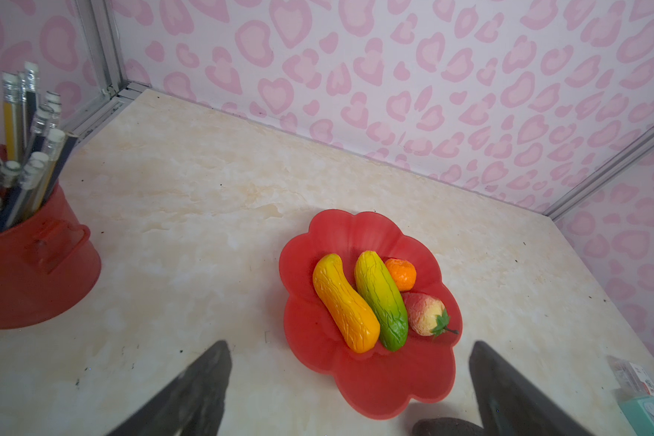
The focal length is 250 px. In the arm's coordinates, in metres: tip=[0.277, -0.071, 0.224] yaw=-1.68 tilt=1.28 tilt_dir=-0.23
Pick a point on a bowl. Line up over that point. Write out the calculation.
Bowl: pixel (380, 377)
Going straight down, the gripper lands at: (260, 433)
Error right in the picture ≈ 0.120 m
Error up in the picture ≈ 0.047 m
Picture right, in the arm's axes = (cos(yaw), sin(yaw)) = (cos(-1.68), sin(-1.68)) = (-0.109, -0.994)
Picture up, in the arm's axes = (-sin(yaw), cos(yaw)) = (0.994, -0.109)
Move = error right × picture right + error up × picture up = 0.120 × (-0.109, -0.994) + 0.047 × (0.994, -0.109) = (0.034, -0.124) m
Goal = tip + move = (0.277, -0.071) + (0.034, -0.124) = (0.311, -0.195) m
Distance to move = √(0.034² + (-0.124)²) = 0.129 m
Lined up before moving (within 0.02 m)? 0.129 ≥ 0.02, so no
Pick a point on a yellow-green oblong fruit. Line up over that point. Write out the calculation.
Yellow-green oblong fruit: pixel (378, 289)
Going straight down, the gripper lands at: (260, 433)
Error right in the picture ≈ 0.113 m
Error up in the picture ≈ 0.136 m
Picture right, in the arm's axes = (cos(yaw), sin(yaw)) = (cos(-1.68), sin(-1.68)) = (-0.109, -0.994)
Picture up, in the arm's axes = (-sin(yaw), cos(yaw)) = (0.994, -0.109)
Move = error right × picture right + error up × picture up = 0.113 × (-0.109, -0.994) + 0.136 × (0.994, -0.109) = (0.123, -0.127) m
Goal = tip + move = (0.277, -0.071) + (0.123, -0.127) = (0.400, -0.198) m
Distance to move = √(0.123² + (-0.127)²) = 0.177 m
Lined up before moving (within 0.02 m)? 0.177 ≥ 0.02, so no
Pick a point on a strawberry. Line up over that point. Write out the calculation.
Strawberry: pixel (428, 314)
Going straight down, the gripper lands at: (260, 433)
Error right in the picture ≈ 0.174 m
Error up in the picture ≈ 0.109 m
Picture right, in the arm's axes = (cos(yaw), sin(yaw)) = (cos(-1.68), sin(-1.68)) = (-0.109, -0.994)
Picture up, in the arm's axes = (-sin(yaw), cos(yaw)) = (0.994, -0.109)
Move = error right × picture right + error up × picture up = 0.174 × (-0.109, -0.994) + 0.109 × (0.994, -0.109) = (0.089, -0.185) m
Goal = tip + move = (0.277, -0.071) + (0.089, -0.185) = (0.366, -0.256) m
Distance to move = √(0.089² + (-0.185)²) = 0.205 m
Lined up before moving (within 0.02 m)? 0.205 ≥ 0.02, so no
